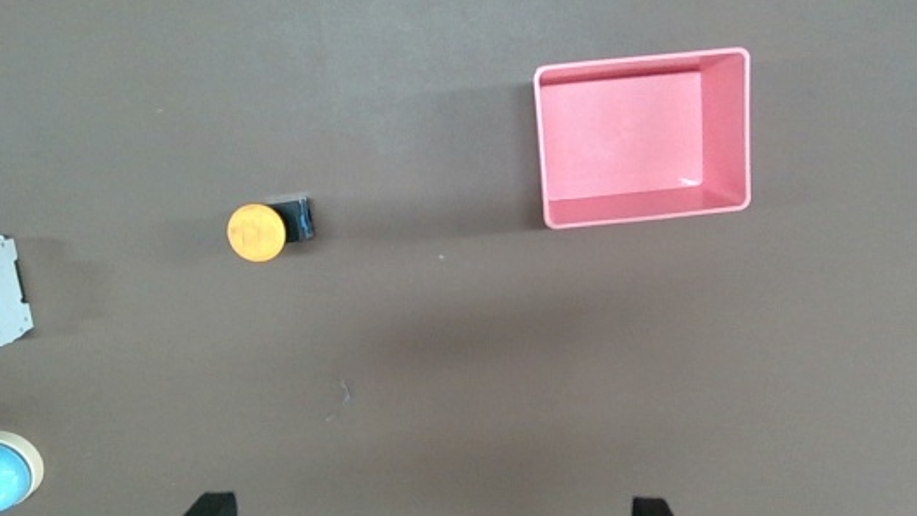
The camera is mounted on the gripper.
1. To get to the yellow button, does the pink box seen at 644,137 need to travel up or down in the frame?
Down.
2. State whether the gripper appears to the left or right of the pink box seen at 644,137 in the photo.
Left.
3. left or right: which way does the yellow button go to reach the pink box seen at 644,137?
Right.
